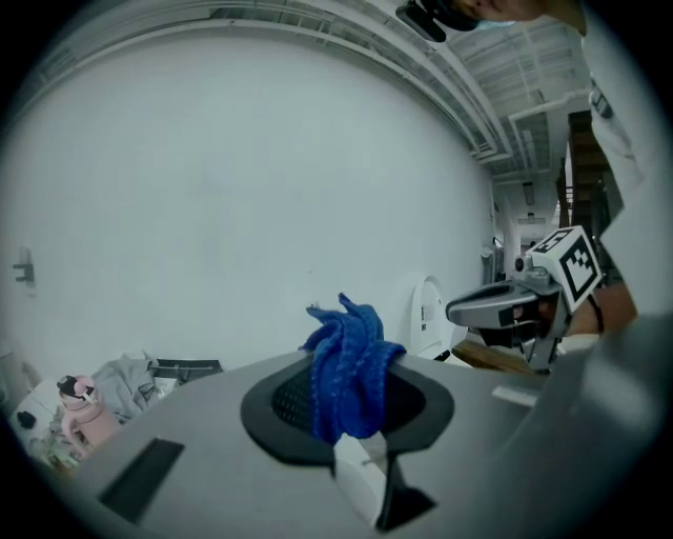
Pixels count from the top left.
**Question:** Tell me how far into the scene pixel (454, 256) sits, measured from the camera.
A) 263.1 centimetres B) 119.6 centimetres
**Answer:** B

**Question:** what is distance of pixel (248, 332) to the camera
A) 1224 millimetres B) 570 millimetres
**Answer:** B

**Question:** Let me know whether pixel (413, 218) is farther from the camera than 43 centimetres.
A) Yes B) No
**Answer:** A

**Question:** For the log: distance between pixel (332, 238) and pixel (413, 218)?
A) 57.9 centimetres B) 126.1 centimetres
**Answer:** A

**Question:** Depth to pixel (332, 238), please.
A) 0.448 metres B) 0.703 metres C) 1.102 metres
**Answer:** B

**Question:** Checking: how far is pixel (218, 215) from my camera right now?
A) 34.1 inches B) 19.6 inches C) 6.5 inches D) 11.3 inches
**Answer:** B

